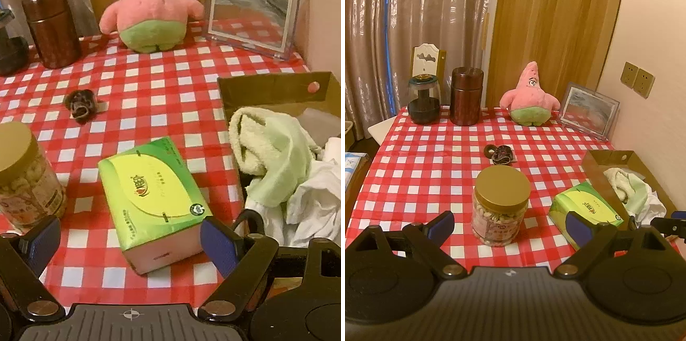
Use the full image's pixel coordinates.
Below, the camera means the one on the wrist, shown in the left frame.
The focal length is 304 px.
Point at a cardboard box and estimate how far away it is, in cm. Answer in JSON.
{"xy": [273, 92], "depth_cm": 46.2}
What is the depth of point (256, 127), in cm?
33.4
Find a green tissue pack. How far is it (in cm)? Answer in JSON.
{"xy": [152, 193], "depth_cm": 31.4}
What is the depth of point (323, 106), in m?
0.449
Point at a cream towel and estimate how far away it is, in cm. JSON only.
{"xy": [261, 144], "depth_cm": 32.7}
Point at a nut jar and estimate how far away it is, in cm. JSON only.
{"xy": [19, 173], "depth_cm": 33.4}
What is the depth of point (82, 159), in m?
0.488
